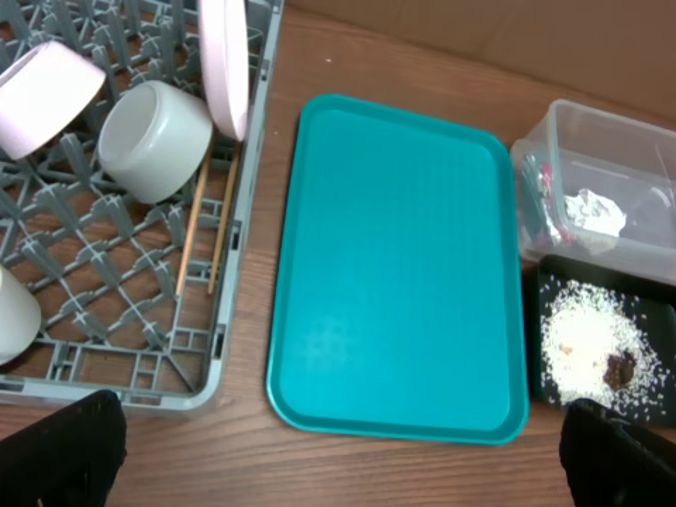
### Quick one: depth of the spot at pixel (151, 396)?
About 34.8 cm.

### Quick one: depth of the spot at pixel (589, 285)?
About 61.8 cm.

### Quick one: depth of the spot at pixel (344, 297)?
About 52.2 cm.

